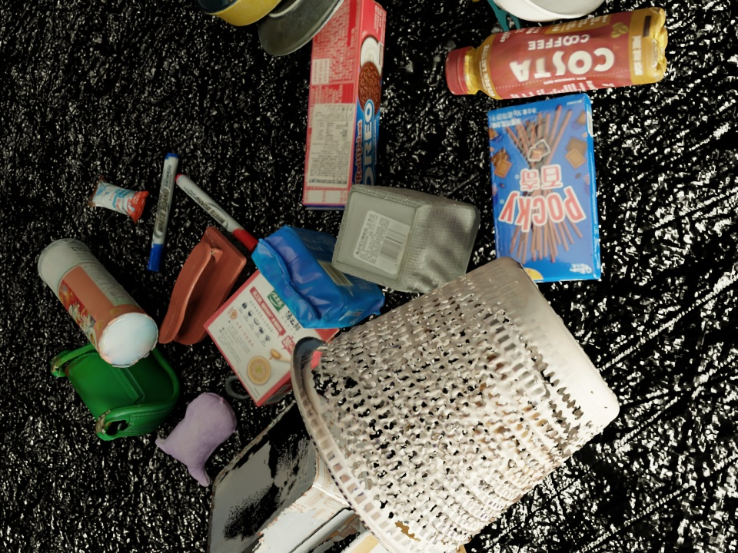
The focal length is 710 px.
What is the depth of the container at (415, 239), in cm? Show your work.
Opposite edges: (340, 224), (470, 258)
True span across the view ≈ 12.1 cm
Span in the image = √((470 - 340)² + (258 - 224)²) = 134 px
Depth = focal length · true span / span in the image = 710 · 12.1 / 134 = 64.1 cm
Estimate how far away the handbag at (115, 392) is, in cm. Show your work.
Opposite edges: (51, 374), (176, 374)
True span across the view ≈ 14.8 cm
Span in the image = 176 - 51 = 125 px
Depth = focal length · true span / span in the image = 710 · 14.8 / 125 = 84.1 cm
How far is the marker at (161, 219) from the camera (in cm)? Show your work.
Opposite edges: (172, 153), (153, 271)
True span across the view ≈ 14.7 cm
Span in the image = √((172 - 153)² + (271 - 153)²) = 120 px
Depth = focal length · true span / span in the image = 710 · 14.7 / 120 = 87.0 cm
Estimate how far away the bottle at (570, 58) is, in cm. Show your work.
Opposite edges: (444, 74), (666, 43)
True span across the view ≈ 19.0 cm
Span in the image = √((666 - 444)² + (74 - 43)²) = 224 px
Depth = focal length · true span / span in the image = 710 · 19.0 / 224 = 60.2 cm
